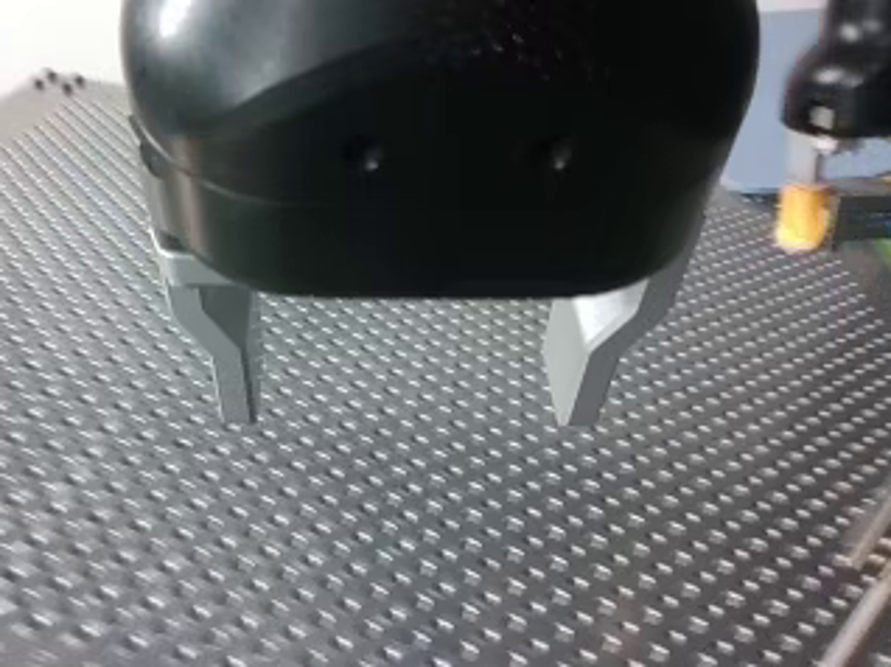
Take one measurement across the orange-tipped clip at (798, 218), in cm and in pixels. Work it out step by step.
Real span ~ 2.1 cm
Edge pixels: (780, 218), (827, 218)
Apparent span = 827 - 780 = 47 px
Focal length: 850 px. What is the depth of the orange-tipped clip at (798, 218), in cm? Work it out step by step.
Distance = focal length * real span / apparent span = 850 * 2.1 / 47 = 38.0 cm
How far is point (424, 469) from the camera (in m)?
0.442
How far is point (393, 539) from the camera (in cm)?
39.8
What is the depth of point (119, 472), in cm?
41.7
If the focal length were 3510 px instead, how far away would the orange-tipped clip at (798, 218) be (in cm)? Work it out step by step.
Distance = focal length * real span / apparent span = 3510 * 2.1 / 47 = 156.8 cm
